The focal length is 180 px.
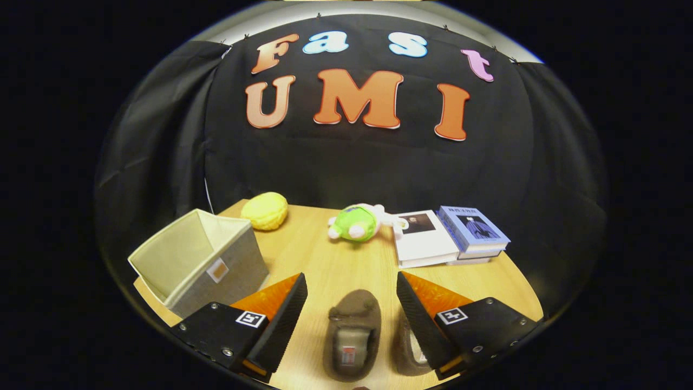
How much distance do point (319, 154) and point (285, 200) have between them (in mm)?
298

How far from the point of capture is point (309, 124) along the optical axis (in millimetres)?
690

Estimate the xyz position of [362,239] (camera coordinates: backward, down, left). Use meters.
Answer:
(-0.490, 0.121, -0.031)

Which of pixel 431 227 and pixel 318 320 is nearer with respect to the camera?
pixel 318 320

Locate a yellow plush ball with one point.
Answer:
(265,210)

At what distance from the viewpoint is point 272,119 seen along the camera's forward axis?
2.296ft

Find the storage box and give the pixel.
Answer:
(200,262)

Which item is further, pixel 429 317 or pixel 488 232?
pixel 488 232

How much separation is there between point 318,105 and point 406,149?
436 millimetres

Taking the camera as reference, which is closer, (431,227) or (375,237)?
(431,227)

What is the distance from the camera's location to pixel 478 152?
2.070 feet

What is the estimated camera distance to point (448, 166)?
685 millimetres

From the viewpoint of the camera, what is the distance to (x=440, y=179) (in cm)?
71.5

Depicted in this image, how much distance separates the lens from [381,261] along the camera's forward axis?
43.7 cm

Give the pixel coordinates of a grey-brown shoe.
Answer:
(353, 336)

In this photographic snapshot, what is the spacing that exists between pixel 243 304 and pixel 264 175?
0.87 meters

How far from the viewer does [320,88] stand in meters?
0.61

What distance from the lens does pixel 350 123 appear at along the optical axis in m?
0.67

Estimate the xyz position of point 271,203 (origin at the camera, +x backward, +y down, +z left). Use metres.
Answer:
(-0.538, 0.004, 0.260)

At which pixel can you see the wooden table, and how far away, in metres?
(325, 260), 0.432 metres

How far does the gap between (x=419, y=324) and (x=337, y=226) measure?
0.43m
